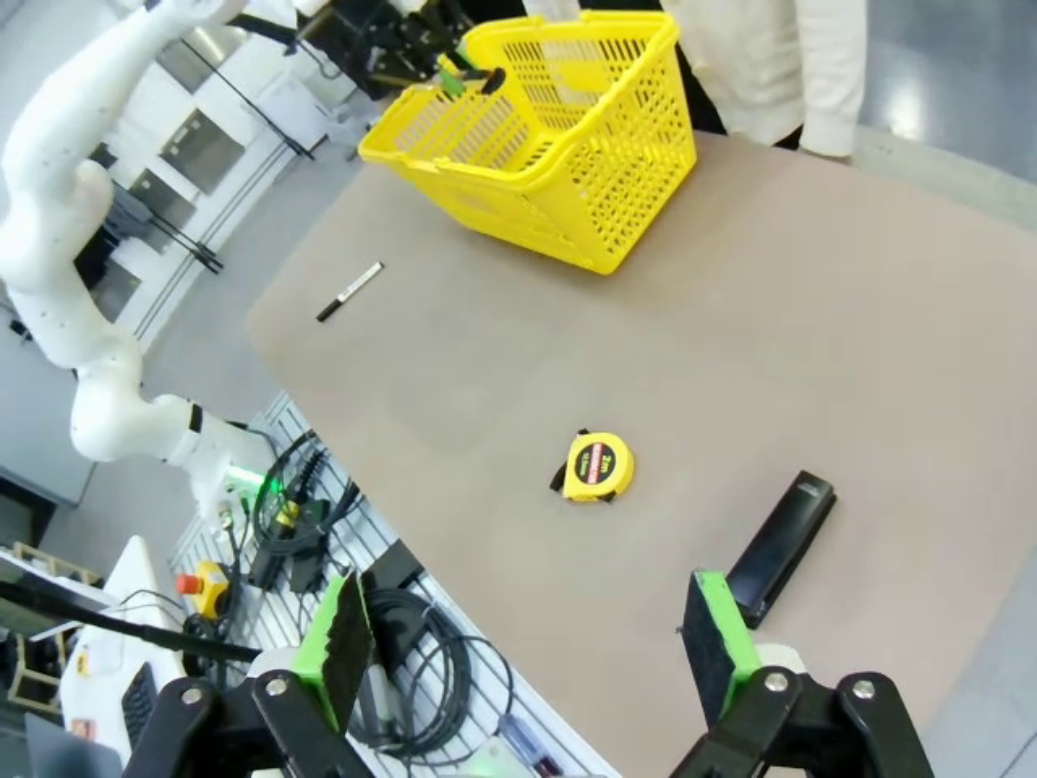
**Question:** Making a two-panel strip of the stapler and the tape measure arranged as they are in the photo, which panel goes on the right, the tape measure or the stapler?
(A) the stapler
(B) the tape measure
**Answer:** (A) the stapler

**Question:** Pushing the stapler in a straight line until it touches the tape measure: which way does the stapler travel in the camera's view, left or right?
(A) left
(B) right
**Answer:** (A) left

